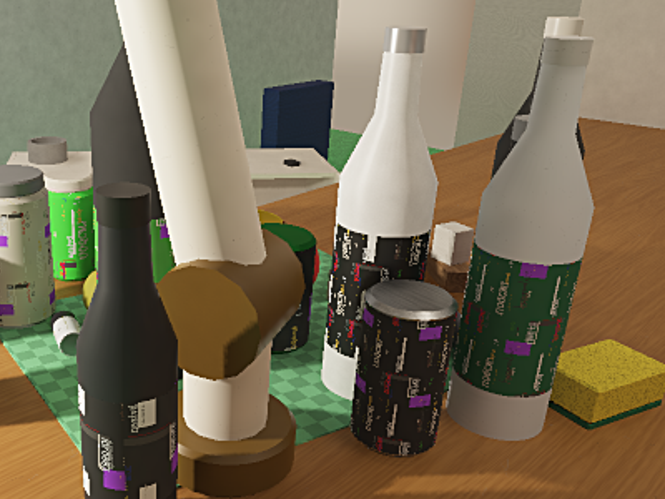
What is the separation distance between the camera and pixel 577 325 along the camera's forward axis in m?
0.84

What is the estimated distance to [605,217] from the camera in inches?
48.04

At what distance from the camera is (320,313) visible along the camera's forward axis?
0.81 m

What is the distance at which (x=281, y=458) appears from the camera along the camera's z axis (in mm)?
520

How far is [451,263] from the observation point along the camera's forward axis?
35.62 inches

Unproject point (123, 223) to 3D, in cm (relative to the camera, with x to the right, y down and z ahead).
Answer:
(-11.0, -1.4, 38.0)

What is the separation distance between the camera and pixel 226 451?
0.50 m

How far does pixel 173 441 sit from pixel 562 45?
0.37 meters

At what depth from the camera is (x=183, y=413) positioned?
1.752ft

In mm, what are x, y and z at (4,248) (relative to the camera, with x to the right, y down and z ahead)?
(-313, -2, 667)

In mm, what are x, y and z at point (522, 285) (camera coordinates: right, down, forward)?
(133, 27, 577)

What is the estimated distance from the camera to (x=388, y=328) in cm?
54.2

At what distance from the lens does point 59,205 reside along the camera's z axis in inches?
31.08
